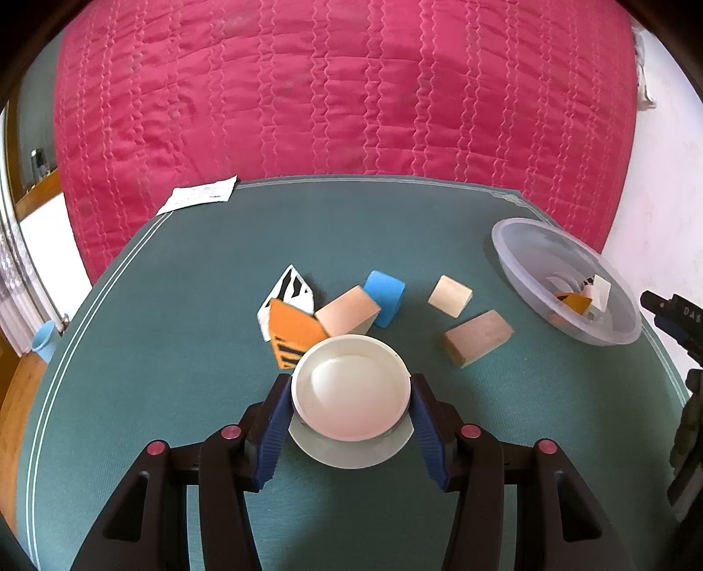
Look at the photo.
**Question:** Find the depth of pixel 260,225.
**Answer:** ~12.8 inches

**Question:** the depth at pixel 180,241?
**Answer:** ~11.8 inches

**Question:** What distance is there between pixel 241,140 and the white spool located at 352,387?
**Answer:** ~20.4 inches

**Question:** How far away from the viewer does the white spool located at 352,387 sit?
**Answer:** ~4.2 inches

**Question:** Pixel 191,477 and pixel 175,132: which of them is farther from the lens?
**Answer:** pixel 175,132

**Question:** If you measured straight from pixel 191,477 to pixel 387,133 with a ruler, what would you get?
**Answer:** ~22.0 inches

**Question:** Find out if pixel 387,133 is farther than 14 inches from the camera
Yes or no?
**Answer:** yes

